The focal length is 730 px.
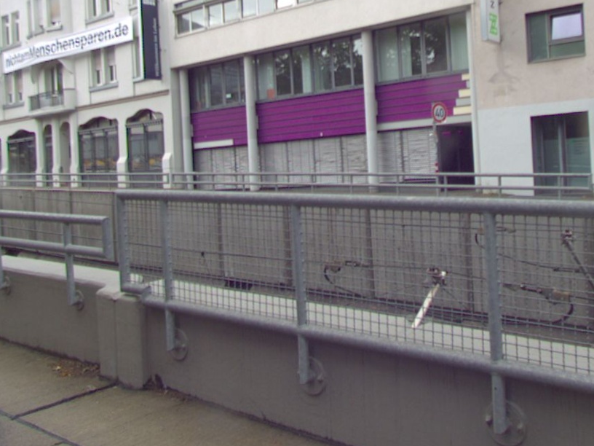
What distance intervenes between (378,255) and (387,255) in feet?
0.63

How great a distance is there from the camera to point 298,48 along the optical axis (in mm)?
30078

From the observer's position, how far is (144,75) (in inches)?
1331

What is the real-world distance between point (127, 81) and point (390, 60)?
15124 mm

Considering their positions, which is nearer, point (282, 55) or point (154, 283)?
point (154, 283)

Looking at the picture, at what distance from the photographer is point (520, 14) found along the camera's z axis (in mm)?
22752

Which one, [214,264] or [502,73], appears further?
[502,73]

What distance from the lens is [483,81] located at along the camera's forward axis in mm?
23756

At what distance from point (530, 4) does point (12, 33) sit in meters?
33.1

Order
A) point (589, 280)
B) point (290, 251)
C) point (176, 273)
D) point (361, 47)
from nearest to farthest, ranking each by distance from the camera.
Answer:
point (589, 280)
point (290, 251)
point (176, 273)
point (361, 47)

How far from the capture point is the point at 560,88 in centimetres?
2220

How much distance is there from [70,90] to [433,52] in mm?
20376

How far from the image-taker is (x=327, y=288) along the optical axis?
1388cm

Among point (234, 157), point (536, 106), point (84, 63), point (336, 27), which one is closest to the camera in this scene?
point (536, 106)

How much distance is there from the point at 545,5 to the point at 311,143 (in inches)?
436

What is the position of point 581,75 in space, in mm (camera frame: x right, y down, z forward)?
(8672, -4360, 21778)

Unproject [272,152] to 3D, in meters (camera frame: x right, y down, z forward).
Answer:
(-1.04, -2.98, 31.47)

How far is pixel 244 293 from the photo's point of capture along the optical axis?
15.8m

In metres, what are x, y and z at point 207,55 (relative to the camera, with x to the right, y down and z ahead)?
(-4.07, -7.36, 32.43)

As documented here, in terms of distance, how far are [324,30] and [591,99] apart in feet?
35.0

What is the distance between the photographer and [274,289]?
14902mm

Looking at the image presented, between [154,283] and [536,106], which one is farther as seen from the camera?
[536,106]

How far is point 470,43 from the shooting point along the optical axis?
79.4 feet
